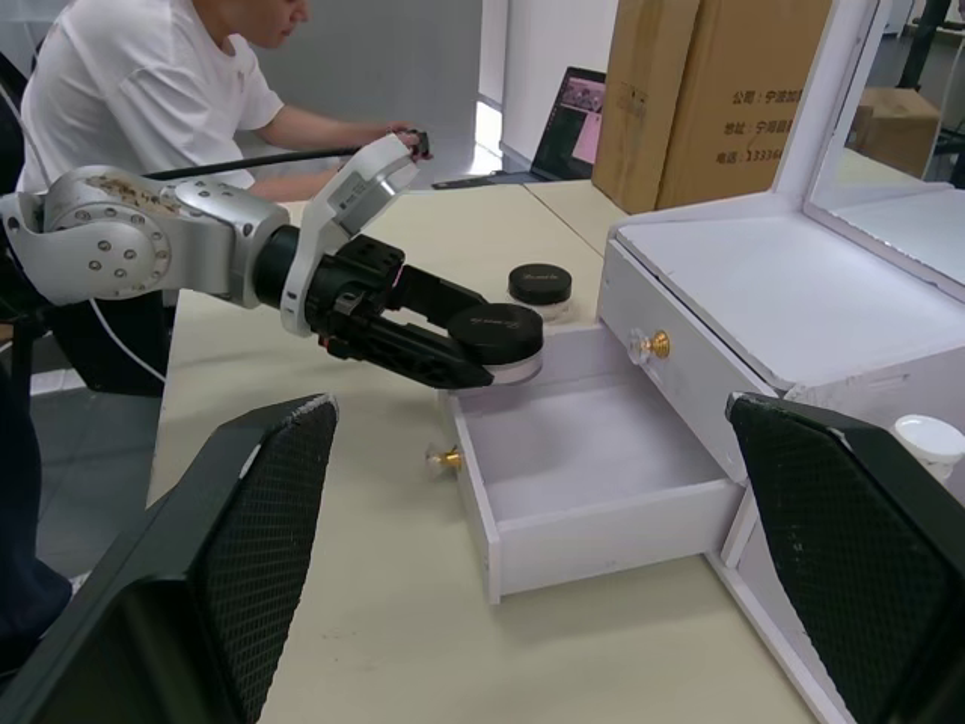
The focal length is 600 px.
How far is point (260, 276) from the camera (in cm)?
31.5
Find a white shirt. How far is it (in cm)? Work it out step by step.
Pixel: (136, 91)
Endpoints: (25, 94), (260, 72)
Size in the image = √((260 - 25)² + (94 - 72)²) = 236 px
Physical size ≈ 34.2 cm
Depth = focal length · physical size / size in the image = 600 · 34.2 / 236 = 86.9 cm
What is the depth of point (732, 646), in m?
0.262
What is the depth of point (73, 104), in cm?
81.4
